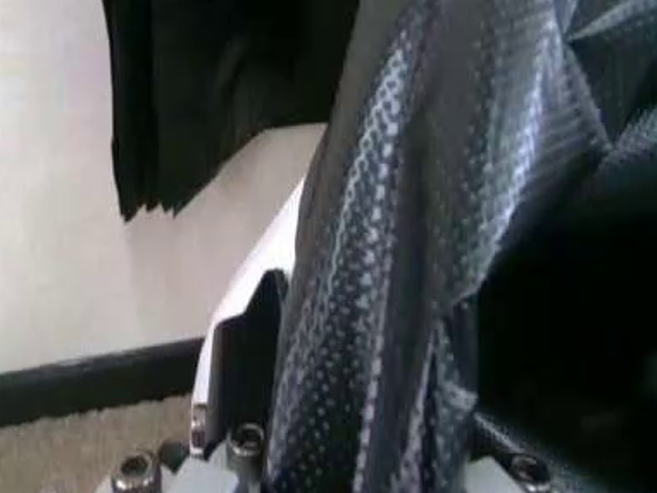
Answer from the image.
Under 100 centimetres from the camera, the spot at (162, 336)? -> Yes.
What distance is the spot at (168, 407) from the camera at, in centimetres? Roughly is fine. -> 51 centimetres.
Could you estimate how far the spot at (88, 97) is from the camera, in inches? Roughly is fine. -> 14 inches.
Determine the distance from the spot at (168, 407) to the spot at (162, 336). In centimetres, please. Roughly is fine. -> 6 centimetres.
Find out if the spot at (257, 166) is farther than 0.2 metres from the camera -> Yes.
